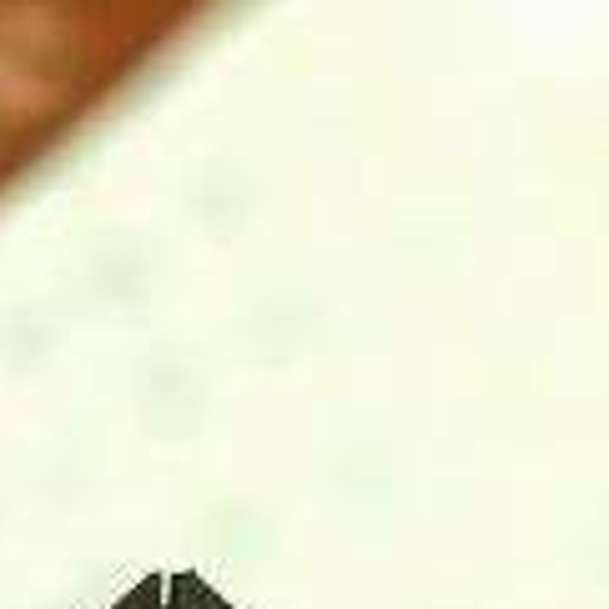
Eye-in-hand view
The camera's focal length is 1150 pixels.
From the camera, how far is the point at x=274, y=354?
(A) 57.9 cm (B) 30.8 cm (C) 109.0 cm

A

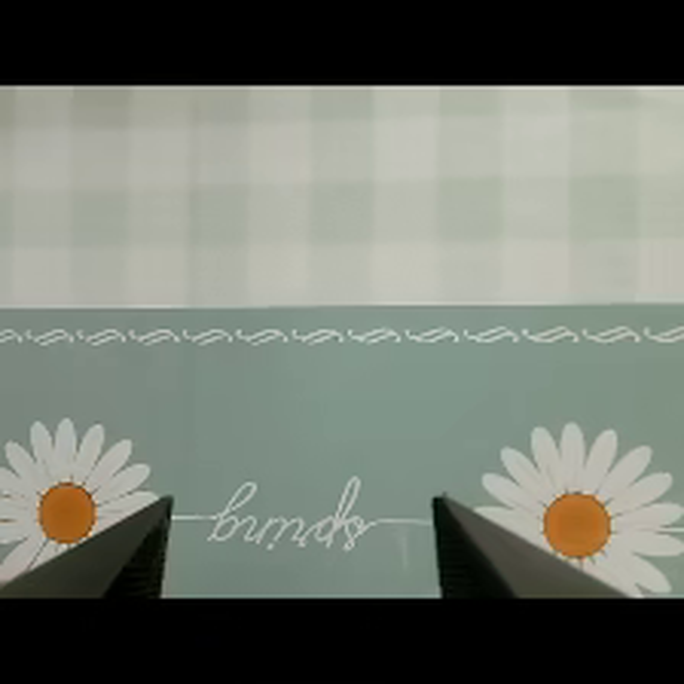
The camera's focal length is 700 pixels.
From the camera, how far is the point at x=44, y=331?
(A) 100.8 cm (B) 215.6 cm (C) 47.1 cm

C

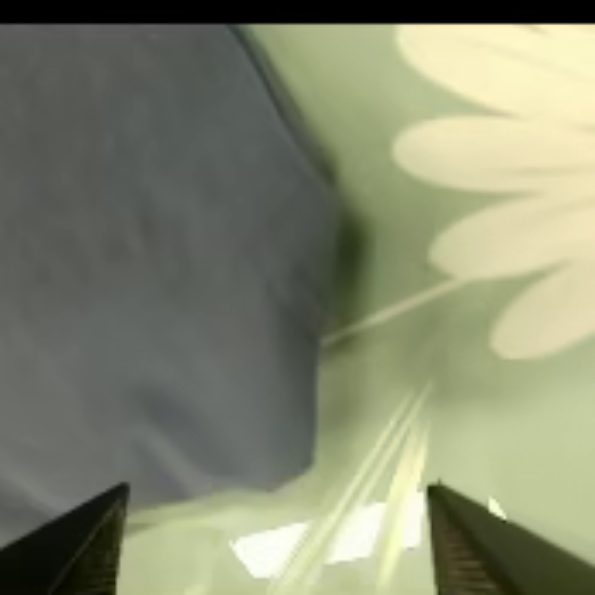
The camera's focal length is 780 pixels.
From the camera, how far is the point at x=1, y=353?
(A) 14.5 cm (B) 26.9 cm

B

